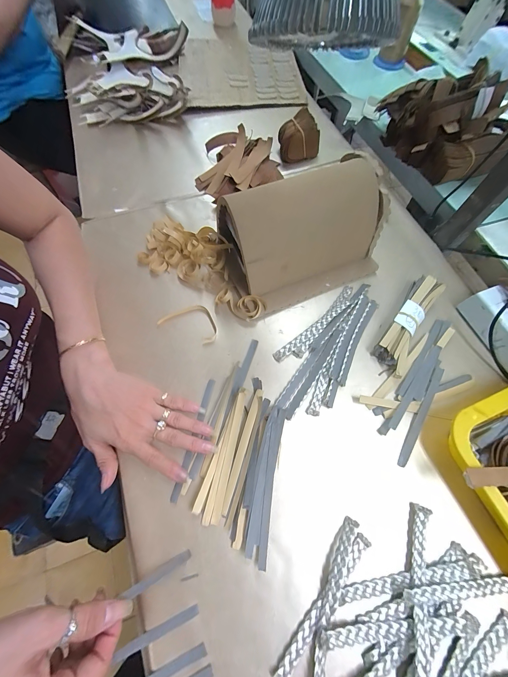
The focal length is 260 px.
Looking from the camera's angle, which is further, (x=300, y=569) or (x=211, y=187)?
(x=211, y=187)

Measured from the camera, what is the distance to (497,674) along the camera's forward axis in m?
0.224

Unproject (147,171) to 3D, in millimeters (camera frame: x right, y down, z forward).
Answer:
(-199, -312, 484)

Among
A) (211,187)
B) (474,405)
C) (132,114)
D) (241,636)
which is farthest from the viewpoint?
(132,114)

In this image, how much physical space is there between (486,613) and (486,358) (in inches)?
10.44

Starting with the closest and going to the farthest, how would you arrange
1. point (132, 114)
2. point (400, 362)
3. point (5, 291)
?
point (5, 291)
point (400, 362)
point (132, 114)

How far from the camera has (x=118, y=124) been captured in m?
0.530

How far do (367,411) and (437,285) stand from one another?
0.198 m

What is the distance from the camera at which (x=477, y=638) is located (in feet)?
0.767

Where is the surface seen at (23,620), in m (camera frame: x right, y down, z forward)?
(-0.163, 0.200, 0.184)

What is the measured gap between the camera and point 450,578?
0.798 feet

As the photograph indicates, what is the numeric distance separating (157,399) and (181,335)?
91mm

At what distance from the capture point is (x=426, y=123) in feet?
1.277

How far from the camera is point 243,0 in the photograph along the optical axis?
77.0 cm

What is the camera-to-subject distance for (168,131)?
529 mm

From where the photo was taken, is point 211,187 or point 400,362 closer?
point 400,362

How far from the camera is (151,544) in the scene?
257mm

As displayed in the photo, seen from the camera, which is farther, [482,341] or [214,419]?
[482,341]

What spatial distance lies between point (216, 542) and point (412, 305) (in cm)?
36.0

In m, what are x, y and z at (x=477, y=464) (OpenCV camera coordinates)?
(0.220, 0.124, 0.255)

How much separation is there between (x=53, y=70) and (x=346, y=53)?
0.747 metres

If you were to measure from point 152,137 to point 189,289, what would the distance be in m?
0.378

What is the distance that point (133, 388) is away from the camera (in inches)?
11.54
